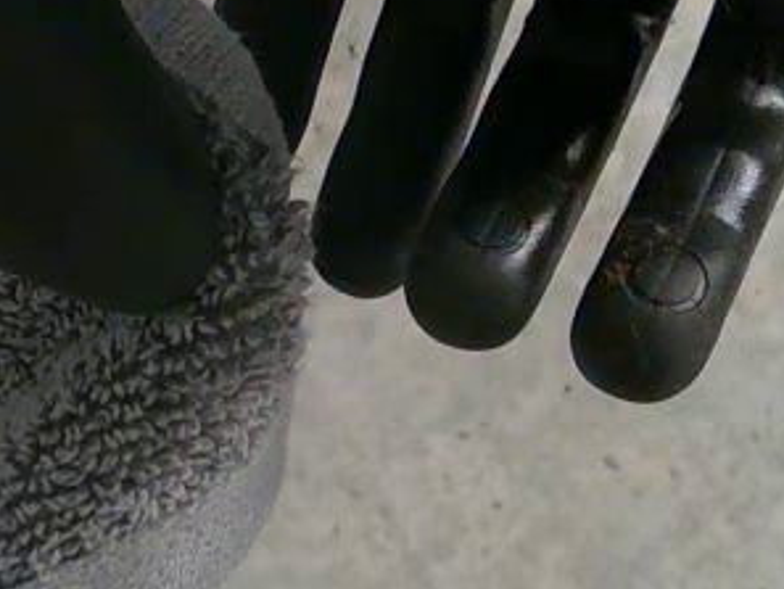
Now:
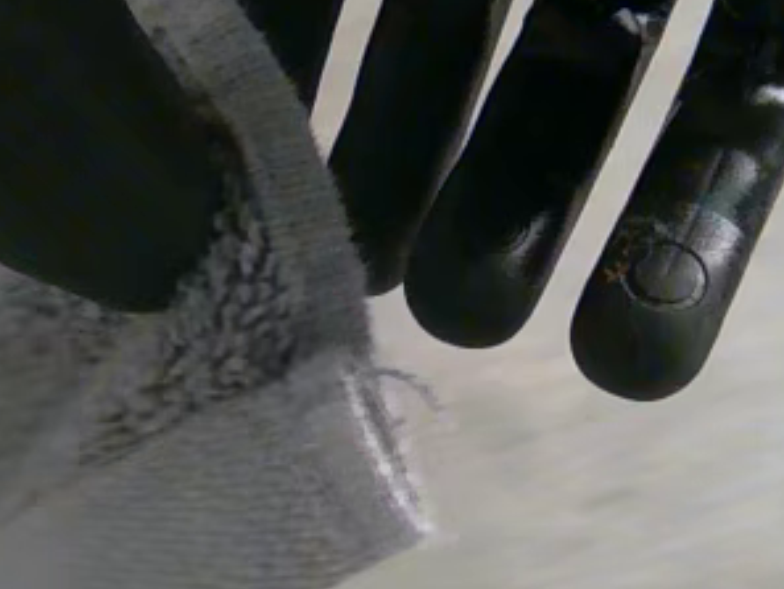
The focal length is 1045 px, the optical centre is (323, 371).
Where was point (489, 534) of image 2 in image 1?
[751, 345]
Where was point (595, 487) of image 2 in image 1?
out of view
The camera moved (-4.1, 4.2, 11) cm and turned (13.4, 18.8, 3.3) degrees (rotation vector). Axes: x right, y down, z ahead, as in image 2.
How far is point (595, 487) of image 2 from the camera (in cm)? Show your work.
Same point in image 1: out of view, so can't triangulate
Depth by eye ~ 55.6 cm
